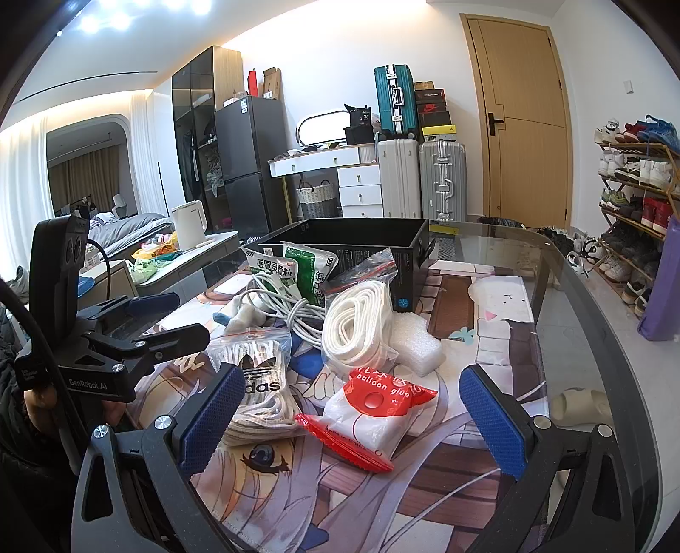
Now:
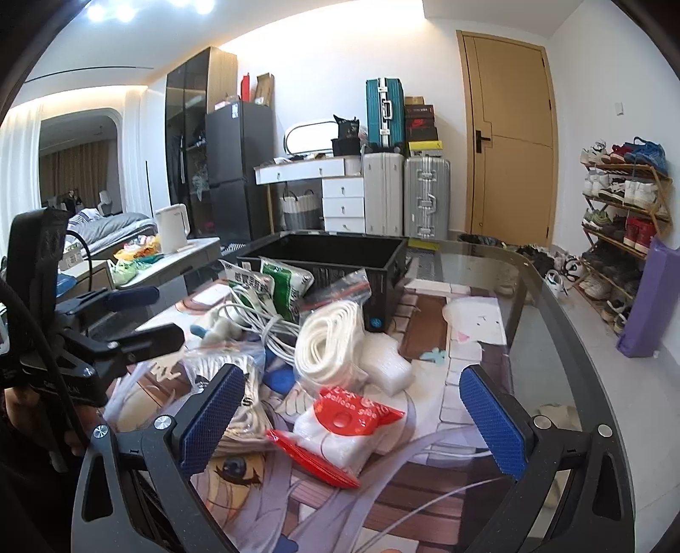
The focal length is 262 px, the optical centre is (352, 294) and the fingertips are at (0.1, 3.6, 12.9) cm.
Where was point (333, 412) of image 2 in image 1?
[365, 393]
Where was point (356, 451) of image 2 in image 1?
[389, 433]
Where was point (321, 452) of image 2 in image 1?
[353, 435]
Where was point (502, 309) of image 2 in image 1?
[527, 289]
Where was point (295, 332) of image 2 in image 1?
[321, 316]
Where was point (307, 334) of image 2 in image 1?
[334, 316]
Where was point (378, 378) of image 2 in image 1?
[408, 358]
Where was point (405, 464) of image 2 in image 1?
[439, 445]
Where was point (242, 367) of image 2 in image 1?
[268, 352]
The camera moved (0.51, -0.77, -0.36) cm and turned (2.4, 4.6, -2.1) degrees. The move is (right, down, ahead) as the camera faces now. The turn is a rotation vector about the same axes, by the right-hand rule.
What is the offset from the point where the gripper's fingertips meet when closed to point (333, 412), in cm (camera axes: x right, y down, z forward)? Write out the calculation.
Match in image 1: (365, 393)
Lens distortion: small
Corrected for the turn = (365, 393) rotated by (-2.4, -4.6, 2.1) degrees = (340, 406)
Disparity in x = 340 - 333 = 7 px, too small to triangulate
Depth by eye ≈ 15.3 cm
Right of the camera ≈ -1.2 cm
Down from the camera ≈ 7.5 cm
Offset = (right, down, depth) - fingertips = (-1.2, 7.5, 15.3) - (0.1, 3.6, 12.9) = (-1.3, 3.9, 2.4) cm
Between the fingers? no
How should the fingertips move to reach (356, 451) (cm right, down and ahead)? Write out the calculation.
Match in image 1: (389, 433)
Lens distortion: too large to triangulate
Depth by eye ≈ 12.8 cm
Right of the camera ≈ 0.2 cm
Down from the camera ≈ 8.8 cm
Offset = (right, down, depth) - fingertips = (0.2, 8.8, 12.8) - (0.1, 3.6, 12.9) = (0.1, 5.2, -0.1) cm
Between the fingers? no
